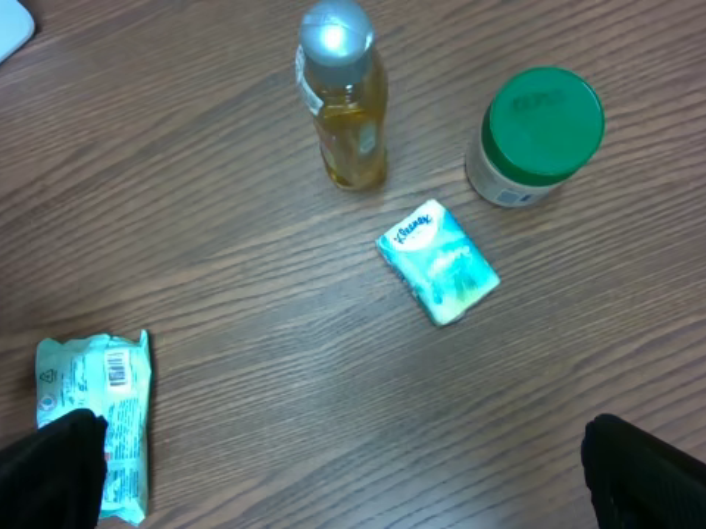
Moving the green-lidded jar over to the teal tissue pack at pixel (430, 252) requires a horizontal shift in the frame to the left.
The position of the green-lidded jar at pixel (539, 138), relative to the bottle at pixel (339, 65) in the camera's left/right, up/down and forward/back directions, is 111 mm to the right, 14 mm down and 66 mm forward.
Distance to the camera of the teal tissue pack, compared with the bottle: farther.
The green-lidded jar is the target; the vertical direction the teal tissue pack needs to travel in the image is up.
